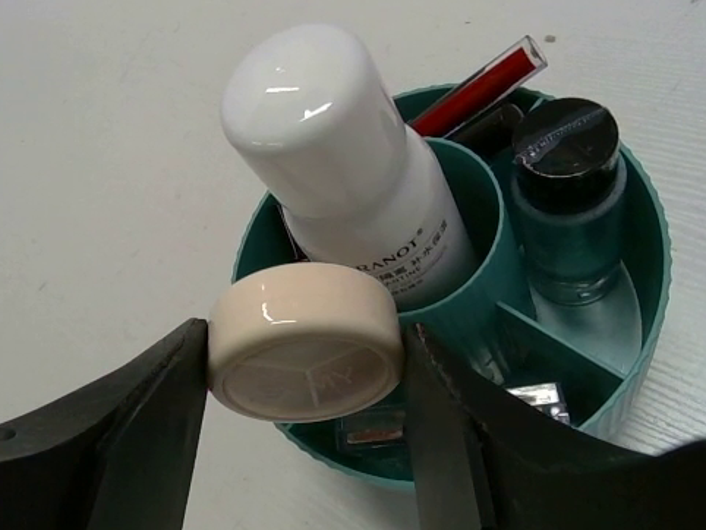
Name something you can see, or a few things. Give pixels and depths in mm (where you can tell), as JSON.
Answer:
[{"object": "white bottle", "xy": [340, 154], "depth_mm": 120}, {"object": "glass bottle", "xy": [566, 144]}, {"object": "round compact", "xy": [302, 344], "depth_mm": 131}, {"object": "teal container", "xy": [470, 227]}]

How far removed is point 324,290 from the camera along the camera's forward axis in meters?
0.13

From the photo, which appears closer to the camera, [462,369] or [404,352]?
[462,369]

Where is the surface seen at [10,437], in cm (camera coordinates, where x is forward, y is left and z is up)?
(7.3, 4.5, -2.3)

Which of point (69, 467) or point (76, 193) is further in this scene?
point (76, 193)

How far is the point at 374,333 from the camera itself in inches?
5.12

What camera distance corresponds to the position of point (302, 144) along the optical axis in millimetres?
115

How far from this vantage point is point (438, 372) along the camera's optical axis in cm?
10.9

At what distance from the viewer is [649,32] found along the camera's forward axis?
12.37 inches

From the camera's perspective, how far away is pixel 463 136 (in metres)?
0.20

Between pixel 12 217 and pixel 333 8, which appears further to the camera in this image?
pixel 12 217

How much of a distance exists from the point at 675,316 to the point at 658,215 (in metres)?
0.10

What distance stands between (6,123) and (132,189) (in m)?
0.21

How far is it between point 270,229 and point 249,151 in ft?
0.38

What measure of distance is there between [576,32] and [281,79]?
274 millimetres

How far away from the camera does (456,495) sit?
0.09m

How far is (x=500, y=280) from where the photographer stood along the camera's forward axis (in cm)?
17.1

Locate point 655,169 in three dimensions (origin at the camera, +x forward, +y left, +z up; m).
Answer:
(0.280, -0.145, 0.046)
